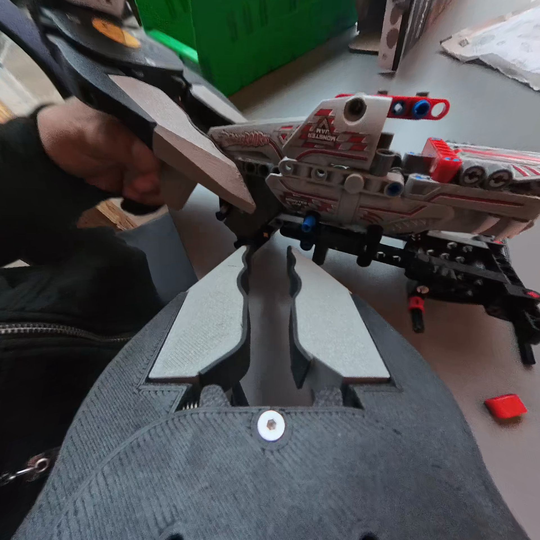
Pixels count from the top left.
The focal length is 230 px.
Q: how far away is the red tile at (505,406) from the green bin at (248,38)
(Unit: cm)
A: 43.2 centimeters
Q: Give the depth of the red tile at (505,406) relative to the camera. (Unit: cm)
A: 11.8 centimeters
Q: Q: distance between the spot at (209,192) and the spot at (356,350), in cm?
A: 22.4 centimeters
